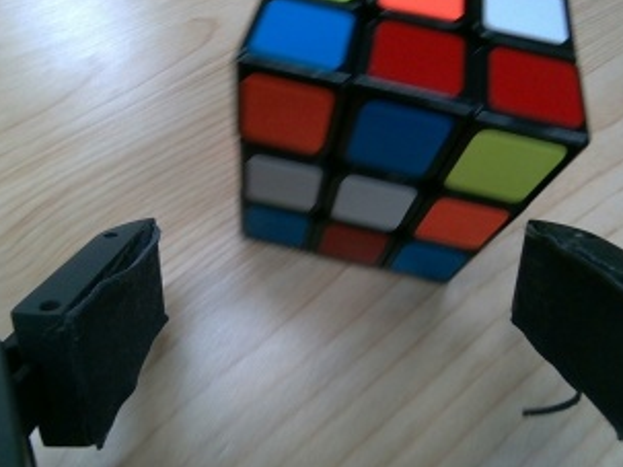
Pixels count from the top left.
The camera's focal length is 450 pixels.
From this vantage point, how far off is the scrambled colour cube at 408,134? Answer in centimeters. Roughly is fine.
Measured from the camera, the scrambled colour cube at 408,134 is 8 cm away.
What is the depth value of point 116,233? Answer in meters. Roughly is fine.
The distance between the lens and point 116,233 is 0.08 m.
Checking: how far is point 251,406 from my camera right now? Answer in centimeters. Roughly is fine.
The estimated depth of point 251,406 from the camera is 10 cm.
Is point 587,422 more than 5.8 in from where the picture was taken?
no
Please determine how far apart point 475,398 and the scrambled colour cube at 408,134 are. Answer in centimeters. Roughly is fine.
Going straight from point 475,398 to the scrambled colour cube at 408,134 covers 6 cm.
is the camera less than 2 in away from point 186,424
no
